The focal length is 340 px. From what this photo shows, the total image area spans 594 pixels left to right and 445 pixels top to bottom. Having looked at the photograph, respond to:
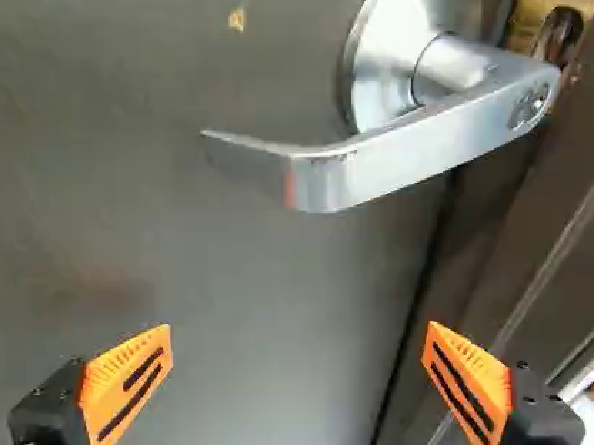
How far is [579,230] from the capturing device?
0.681 ft

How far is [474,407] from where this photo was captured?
13.0 centimetres

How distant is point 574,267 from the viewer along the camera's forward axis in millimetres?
215

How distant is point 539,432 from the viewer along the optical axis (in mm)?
106

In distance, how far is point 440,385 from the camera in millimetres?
162

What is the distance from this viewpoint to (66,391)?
0.11 metres

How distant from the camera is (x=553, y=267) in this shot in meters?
0.23

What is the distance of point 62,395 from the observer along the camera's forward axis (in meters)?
0.10

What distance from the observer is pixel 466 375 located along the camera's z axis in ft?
0.45
